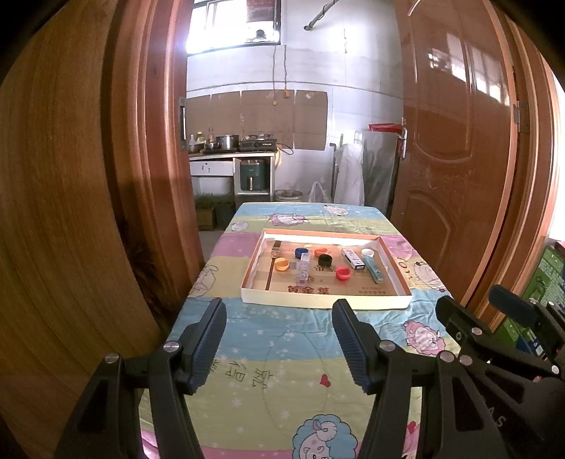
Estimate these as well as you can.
The distance from the black cap at (325, 261) to the white box at (353, 258) is 0.065 m.
A string stretched from the teal tube at (373, 268) to the red cap at (343, 272) would measure 0.070 m.
The white box at (353, 258) sits 0.456 m from the camera.
Along the depth axis, the orange cap at (281, 263) lies beyond the table at (304, 357) by 0.169 m.
The Euclidean distance from the table at (304, 357) to the orange cap at (281, 263) measures 0.209 m.
Comparing the red cap at (343, 272) with pixel (417, 228), the nearer to the camera is the red cap at (343, 272).
The image puts pixel (351, 356) at a depth of 0.084 m.
Between pixel (294, 406) and the black cap at (325, 261), the lens is nearest to pixel (294, 406).
